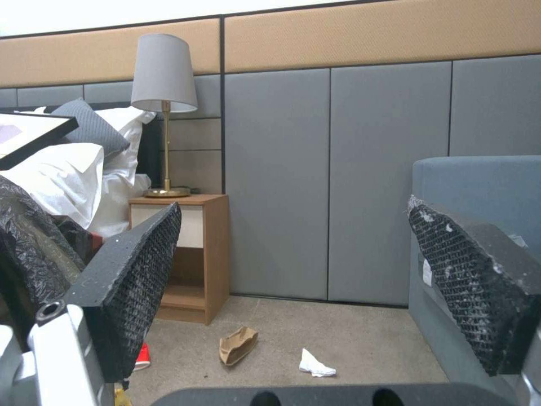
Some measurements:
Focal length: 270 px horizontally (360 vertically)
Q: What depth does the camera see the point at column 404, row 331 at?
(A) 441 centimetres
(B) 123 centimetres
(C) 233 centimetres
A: B
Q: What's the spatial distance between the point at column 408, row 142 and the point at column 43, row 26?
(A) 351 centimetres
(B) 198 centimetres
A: B
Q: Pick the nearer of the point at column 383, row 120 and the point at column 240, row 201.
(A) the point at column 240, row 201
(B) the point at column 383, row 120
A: B
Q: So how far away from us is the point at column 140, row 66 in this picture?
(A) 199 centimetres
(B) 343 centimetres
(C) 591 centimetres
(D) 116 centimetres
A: D
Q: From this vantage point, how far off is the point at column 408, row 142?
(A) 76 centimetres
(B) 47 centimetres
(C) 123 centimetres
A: C
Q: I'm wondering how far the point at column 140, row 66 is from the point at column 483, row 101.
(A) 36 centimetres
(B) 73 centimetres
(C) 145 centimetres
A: C
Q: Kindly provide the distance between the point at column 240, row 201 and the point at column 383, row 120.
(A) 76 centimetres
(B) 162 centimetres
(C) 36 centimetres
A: A
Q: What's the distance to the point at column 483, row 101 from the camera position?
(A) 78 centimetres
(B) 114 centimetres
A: B
